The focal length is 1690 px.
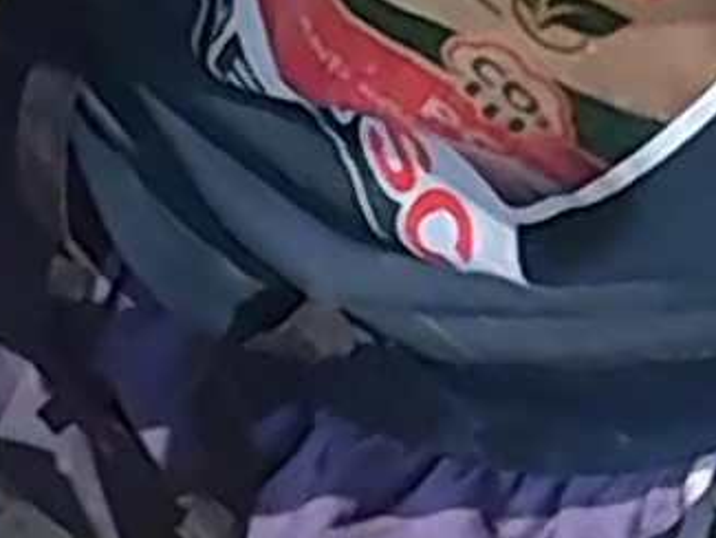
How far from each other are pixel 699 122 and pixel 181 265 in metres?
0.252

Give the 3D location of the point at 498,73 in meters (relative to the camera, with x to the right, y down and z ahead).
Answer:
(0.026, -0.036, 0.322)

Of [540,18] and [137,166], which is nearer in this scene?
[540,18]

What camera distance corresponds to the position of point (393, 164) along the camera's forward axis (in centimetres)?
41.5

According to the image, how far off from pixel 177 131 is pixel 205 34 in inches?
1.83

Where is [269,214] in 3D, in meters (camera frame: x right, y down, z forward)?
(-0.024, -0.015, 0.462)

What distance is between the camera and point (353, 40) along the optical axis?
0.349m

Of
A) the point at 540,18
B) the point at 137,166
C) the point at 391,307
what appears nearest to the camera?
the point at 540,18

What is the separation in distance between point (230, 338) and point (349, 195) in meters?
0.108

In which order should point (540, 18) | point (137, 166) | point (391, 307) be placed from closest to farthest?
point (540, 18) → point (391, 307) → point (137, 166)

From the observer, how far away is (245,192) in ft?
1.521

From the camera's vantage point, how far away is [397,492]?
1.966 ft

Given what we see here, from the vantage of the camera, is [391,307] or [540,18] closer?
[540,18]

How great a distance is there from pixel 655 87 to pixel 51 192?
0.287 metres

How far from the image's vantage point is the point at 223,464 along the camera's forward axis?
2.047ft

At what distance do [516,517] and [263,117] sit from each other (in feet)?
0.678

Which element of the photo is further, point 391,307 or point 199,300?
point 199,300

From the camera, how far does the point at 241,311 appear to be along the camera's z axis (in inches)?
20.25

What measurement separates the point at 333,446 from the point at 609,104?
295 mm

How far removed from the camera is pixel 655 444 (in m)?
0.527

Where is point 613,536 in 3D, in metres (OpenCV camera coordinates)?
(0.091, 0.096, 0.608)

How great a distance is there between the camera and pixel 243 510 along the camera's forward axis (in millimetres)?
651

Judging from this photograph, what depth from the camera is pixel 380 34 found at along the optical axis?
0.338m
